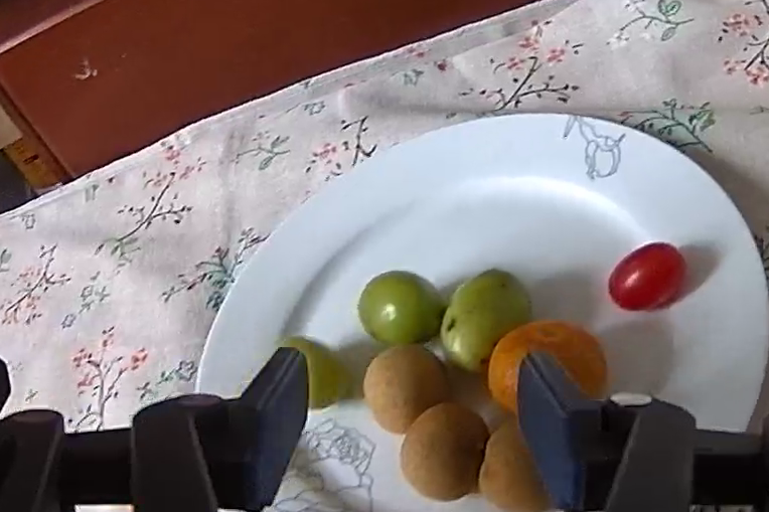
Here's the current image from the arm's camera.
> Drag the white plate located at [545, 197] horizontally toward the nearest side edge of the frame. Which of its sides is at the front, left or right?
right
> If the camera image is displayed rotated a half-turn, which side, left or right, would the green fruit located at [399, 306] be on relative to the red cherry tomato located at [650, 279]?
right
> If a strip of tape covers one side edge of the picture far enough to hide the green fruit located at [399, 306] but not the red cherry tomato located at [650, 279], which edge is it on: left or right?
left
> If the gripper is at the image centre, which way, left or right, must it move in the image to reach the orange fruit located at [589, 356]?
right
